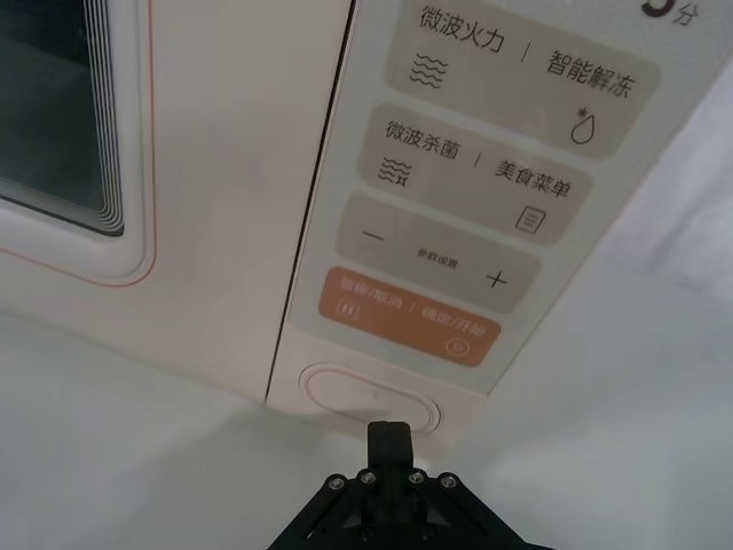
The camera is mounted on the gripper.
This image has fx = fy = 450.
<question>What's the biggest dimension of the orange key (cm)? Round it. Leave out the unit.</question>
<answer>6</answer>
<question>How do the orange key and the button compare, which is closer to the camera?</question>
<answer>orange key</answer>
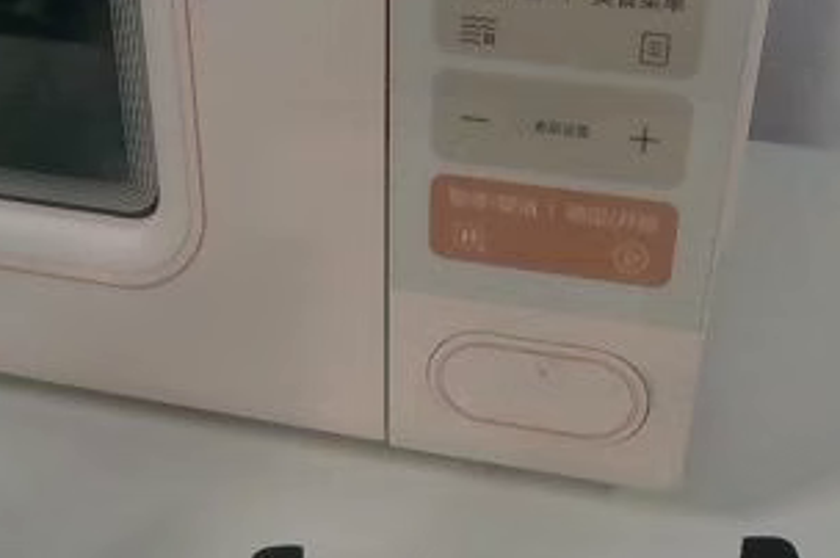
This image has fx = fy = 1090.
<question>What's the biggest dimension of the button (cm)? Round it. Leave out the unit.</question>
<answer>6</answer>
